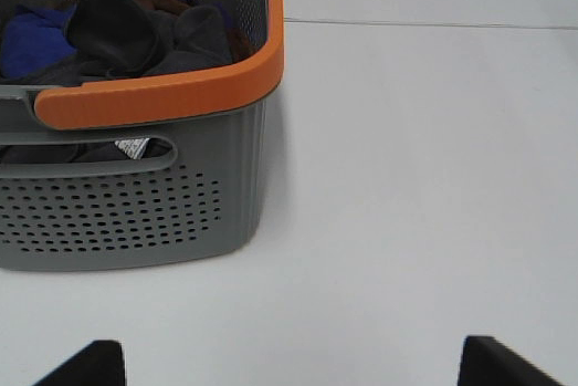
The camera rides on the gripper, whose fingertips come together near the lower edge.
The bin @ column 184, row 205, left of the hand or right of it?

Left

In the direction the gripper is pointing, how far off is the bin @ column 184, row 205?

273 mm

